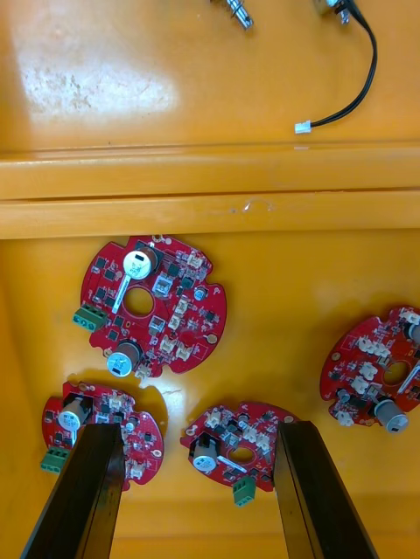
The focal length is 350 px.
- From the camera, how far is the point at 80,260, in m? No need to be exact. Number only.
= 0.21
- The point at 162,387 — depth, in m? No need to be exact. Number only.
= 0.24
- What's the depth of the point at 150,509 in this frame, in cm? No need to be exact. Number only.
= 28
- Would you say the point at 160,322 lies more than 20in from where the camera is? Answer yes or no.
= no
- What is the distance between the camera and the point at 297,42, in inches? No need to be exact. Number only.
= 7
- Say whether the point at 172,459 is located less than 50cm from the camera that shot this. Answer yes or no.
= yes
